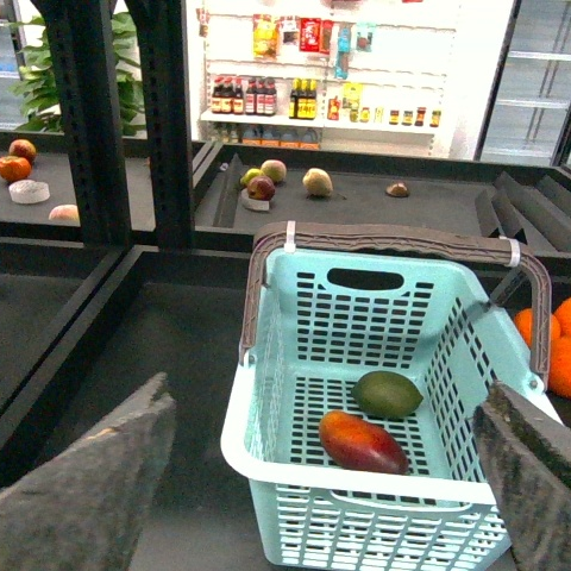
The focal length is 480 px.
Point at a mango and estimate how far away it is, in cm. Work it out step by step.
Pixel: (362, 441)
Opposite edges: (319, 431), (408, 461)
Apparent size = sqrt((408 - 319)**2 + (461 - 431)**2) = 94 px
Real size ~ 10.6 cm
Depth = focal length * real size / apparent size = 480 * 10.6 / 94 = 54.1 cm
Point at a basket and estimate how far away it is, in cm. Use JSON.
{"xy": [382, 394], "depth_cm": 59.6}
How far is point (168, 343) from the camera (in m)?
0.783
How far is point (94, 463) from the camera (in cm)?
7.4
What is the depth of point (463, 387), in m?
0.567
